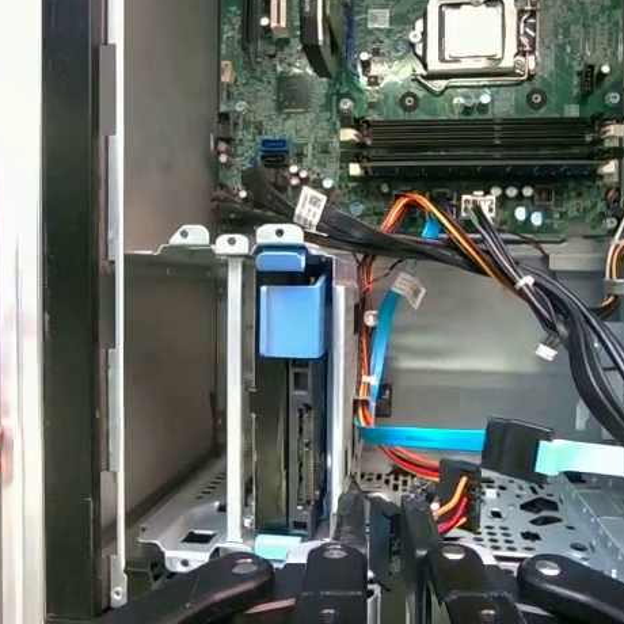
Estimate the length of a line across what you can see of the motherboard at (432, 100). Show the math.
Physical size: about 24.0 cm
Opposite edges: (221, 95), (621, 105)
Apparent size = sqrt((621 - 221)^2 + (105 - 95)^2) = 400 px
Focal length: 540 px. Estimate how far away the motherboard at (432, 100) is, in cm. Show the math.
Distance = focal length * physical size / apparent size = 540 * 24.0 / 400 = 32.4 cm
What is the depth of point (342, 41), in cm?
30.1
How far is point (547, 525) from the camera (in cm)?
26.8
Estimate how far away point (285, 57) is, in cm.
33.2
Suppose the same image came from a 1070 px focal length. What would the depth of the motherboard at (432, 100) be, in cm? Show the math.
Distance = focal length * physical size / apparent size = 1070 * 24.0 / 400 = 64.2 cm
